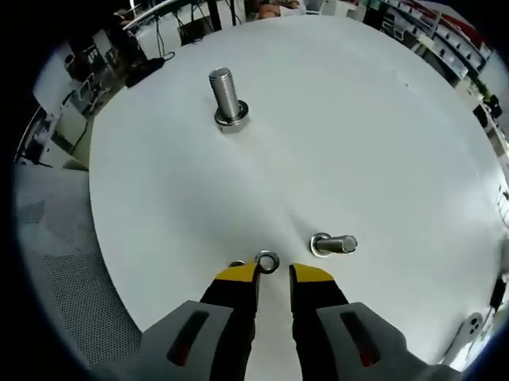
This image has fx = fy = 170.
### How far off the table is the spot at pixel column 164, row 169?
The spot at pixel column 164, row 169 is 0 millimeters above the table.

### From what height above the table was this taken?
The camera is 135 millimeters above the table.

